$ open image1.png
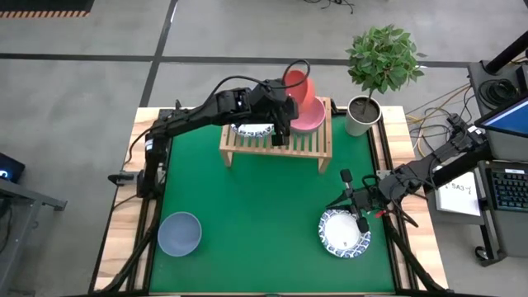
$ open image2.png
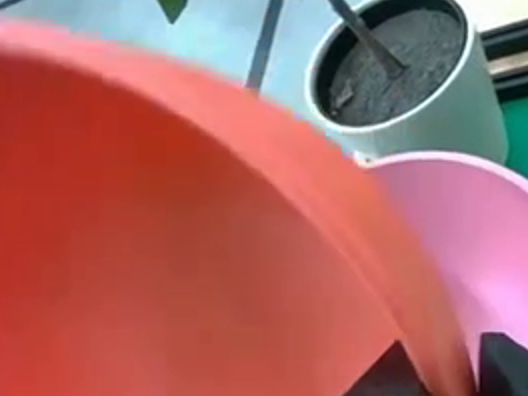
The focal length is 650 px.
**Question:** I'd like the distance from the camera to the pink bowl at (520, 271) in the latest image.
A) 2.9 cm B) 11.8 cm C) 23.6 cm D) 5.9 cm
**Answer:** C) 23.6 cm

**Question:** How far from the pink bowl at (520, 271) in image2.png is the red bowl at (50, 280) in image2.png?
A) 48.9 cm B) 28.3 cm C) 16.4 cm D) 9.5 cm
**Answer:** C) 16.4 cm

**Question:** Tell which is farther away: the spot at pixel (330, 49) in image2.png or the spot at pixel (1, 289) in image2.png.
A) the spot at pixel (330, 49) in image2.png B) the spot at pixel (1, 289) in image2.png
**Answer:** A) the spot at pixel (330, 49) in image2.png

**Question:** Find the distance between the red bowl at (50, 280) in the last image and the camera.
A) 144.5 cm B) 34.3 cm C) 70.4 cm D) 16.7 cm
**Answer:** D) 16.7 cm

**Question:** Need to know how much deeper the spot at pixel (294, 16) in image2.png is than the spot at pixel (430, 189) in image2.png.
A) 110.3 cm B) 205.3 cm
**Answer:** B) 205.3 cm

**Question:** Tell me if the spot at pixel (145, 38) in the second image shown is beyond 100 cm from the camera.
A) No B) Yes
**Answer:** B) Yes

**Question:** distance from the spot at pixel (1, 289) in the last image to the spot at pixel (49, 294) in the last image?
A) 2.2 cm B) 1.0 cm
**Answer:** B) 1.0 cm

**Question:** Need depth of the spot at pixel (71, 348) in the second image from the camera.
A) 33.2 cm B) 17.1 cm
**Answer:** B) 17.1 cm

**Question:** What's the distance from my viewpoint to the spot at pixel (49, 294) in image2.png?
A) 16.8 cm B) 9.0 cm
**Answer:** A) 16.8 cm

